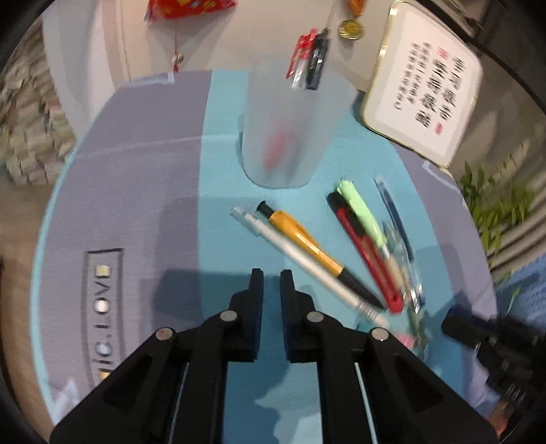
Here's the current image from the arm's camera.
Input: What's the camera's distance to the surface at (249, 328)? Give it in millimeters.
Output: Estimated at 76 millimeters.
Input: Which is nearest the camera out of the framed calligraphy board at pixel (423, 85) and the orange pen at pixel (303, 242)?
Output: The orange pen, it seems.
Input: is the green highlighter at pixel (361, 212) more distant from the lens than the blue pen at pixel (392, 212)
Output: no
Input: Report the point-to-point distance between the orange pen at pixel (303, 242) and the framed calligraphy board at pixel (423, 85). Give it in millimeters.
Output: My estimate is 299 millimeters.
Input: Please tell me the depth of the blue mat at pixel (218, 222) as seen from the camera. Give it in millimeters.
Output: Estimated at 155 millimeters.
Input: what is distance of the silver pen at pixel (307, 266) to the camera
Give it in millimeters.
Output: Approximately 150 millimeters.
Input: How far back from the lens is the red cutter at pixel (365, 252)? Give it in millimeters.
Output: 160 millimeters or so.
